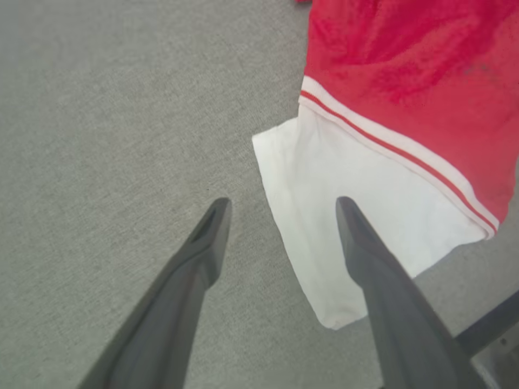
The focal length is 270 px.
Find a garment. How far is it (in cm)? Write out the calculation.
Pixel: (404, 136)
Endpoints: (299, 103), (513, 185)
Size in the image = √((513 − 299)² + (185 − 103)²) = 229 px
Physical size ≈ 15.3 cm
Depth = focal length × physical size / size in the image = 270 × 15.3 / 229 = 18.0 cm
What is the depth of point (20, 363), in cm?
17.4
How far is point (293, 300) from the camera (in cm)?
17.6
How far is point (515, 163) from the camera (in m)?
0.173
